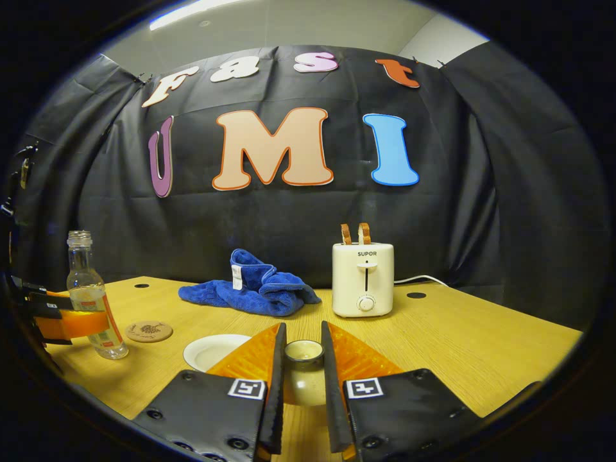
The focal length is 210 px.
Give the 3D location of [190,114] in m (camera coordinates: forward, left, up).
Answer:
(0.605, 0.462, 0.531)

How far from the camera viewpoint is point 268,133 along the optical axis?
0.607 metres

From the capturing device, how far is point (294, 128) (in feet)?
1.988

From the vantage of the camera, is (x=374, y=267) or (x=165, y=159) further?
(x=165, y=159)

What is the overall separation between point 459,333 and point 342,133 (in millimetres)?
683

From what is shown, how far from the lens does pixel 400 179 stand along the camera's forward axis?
1.955 ft

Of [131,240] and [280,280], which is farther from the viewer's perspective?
[131,240]

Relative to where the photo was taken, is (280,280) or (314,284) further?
(314,284)

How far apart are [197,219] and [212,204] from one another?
0.079 metres

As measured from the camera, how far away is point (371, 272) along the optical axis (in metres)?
0.367

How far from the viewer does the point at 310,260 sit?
629 millimetres

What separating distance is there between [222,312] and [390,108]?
90.2 cm

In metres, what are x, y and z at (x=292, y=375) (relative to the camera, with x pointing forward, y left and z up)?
(0.088, 0.008, -0.090)

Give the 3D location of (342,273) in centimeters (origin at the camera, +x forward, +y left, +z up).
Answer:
(38.9, -6.7, -9.2)

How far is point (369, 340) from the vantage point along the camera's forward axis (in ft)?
0.931

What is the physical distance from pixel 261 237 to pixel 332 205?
24.5 cm

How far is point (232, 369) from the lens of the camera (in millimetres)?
72

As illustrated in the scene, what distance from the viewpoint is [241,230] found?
628mm

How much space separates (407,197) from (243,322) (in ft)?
1.960

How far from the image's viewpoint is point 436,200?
58.3 cm

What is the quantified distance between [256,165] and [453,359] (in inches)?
27.87
